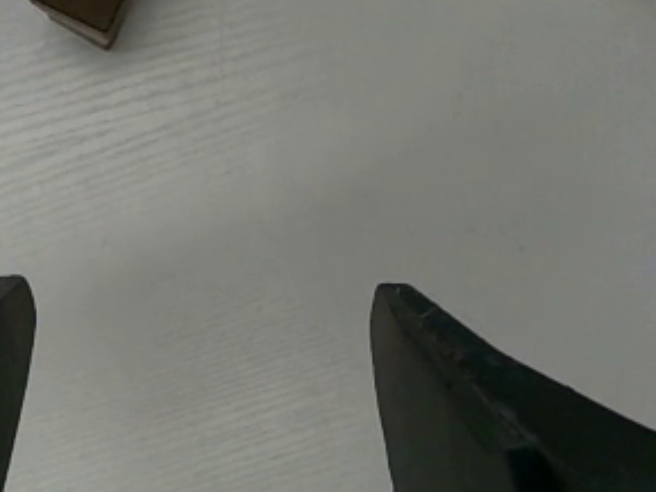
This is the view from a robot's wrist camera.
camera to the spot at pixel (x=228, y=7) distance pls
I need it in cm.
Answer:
37.7cm
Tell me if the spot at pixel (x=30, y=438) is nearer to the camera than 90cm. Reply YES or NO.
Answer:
YES
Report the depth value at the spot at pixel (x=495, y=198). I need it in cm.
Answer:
40.6cm
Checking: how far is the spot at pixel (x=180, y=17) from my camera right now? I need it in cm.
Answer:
37.3cm
